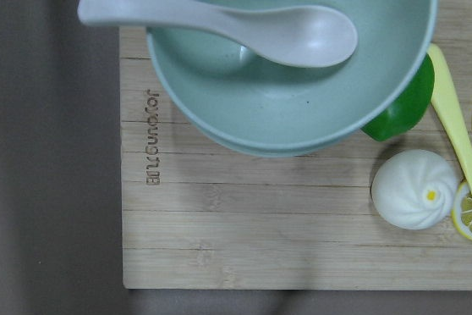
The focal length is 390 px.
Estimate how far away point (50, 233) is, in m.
0.314
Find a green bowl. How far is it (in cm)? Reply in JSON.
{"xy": [261, 107], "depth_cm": 23.4}
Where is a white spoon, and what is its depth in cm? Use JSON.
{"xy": [299, 35], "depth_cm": 22.3}
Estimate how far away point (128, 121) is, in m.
0.291
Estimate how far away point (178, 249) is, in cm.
30.8
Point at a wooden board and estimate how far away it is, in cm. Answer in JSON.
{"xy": [229, 220], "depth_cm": 30.6}
